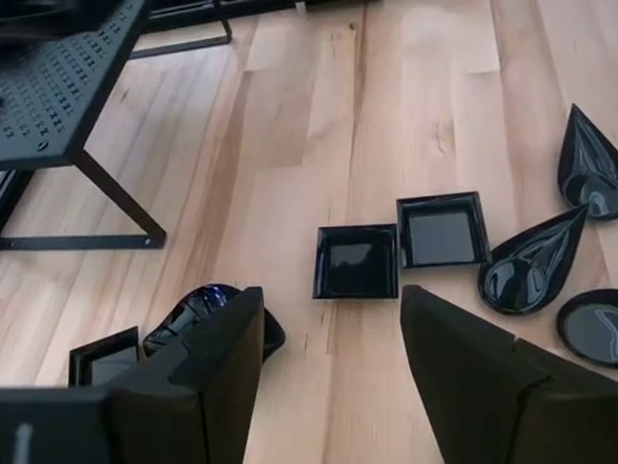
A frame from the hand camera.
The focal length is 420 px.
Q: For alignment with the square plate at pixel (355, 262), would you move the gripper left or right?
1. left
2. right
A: 2
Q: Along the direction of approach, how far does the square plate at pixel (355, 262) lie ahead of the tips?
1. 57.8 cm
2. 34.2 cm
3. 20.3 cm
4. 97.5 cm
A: 3
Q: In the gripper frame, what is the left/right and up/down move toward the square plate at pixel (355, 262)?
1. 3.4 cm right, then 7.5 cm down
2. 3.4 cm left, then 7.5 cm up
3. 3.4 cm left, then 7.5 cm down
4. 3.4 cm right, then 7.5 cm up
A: 1
